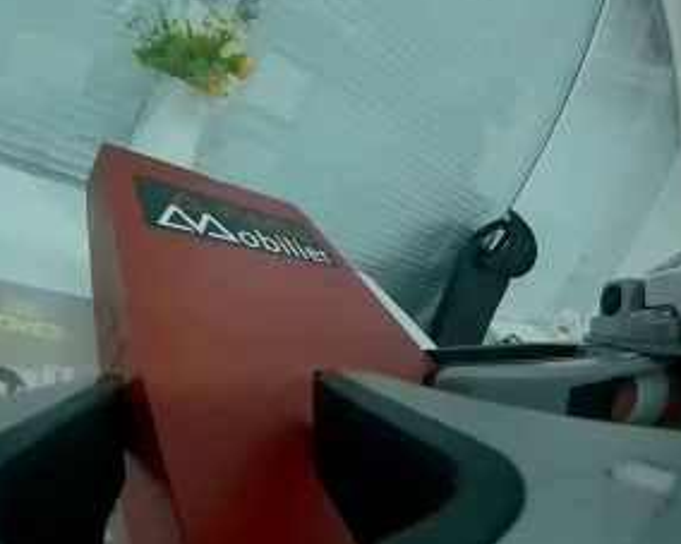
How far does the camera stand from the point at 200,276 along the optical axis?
0.117 m

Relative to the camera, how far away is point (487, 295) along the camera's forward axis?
1153 mm

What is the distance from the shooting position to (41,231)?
332 millimetres

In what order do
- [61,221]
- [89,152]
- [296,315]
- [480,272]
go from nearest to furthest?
[296,315]
[61,221]
[89,152]
[480,272]

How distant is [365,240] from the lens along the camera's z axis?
0.927 metres

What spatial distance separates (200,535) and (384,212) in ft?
2.861

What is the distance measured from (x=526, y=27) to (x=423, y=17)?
0.375 meters

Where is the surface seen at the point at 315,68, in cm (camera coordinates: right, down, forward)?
(-2.8, -36.4, 59.7)

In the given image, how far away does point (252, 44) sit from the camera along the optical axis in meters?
0.511

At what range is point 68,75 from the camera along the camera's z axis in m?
0.372

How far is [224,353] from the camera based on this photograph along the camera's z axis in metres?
0.106

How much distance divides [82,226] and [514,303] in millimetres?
1704

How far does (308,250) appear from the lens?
0.177 meters

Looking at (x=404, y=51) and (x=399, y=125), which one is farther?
(x=399, y=125)

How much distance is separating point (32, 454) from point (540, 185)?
143.8 cm

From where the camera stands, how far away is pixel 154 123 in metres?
0.372

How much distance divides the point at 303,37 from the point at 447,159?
19.90 inches

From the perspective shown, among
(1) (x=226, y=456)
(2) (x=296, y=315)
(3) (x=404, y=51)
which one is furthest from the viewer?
(3) (x=404, y=51)

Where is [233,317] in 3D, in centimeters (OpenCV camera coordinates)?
(-3.4, 1.6, 11.7)

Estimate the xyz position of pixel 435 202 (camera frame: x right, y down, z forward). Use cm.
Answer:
(25.4, -17.7, 98.7)

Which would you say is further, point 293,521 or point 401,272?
point 401,272

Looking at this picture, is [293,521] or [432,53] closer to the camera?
[293,521]

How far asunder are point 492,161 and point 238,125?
757mm
